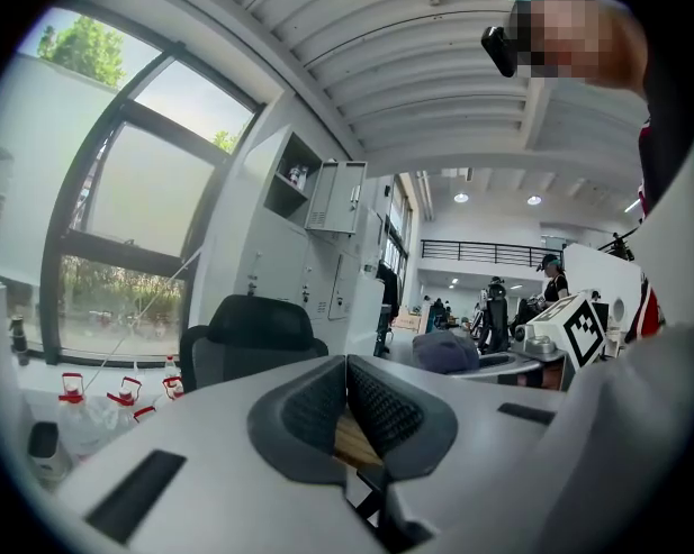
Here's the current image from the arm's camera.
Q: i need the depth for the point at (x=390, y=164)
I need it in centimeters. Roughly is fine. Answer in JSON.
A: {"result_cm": 181}
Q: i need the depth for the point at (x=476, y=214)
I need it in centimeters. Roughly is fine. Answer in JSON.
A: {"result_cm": 539}
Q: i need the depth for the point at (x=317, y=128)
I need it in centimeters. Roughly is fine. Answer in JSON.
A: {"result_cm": 138}
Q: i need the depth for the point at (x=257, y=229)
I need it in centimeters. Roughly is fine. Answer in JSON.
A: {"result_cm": 61}
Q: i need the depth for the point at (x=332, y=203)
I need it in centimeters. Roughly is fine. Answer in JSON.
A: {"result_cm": 83}
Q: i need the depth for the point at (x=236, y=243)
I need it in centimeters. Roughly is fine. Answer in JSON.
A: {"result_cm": 61}
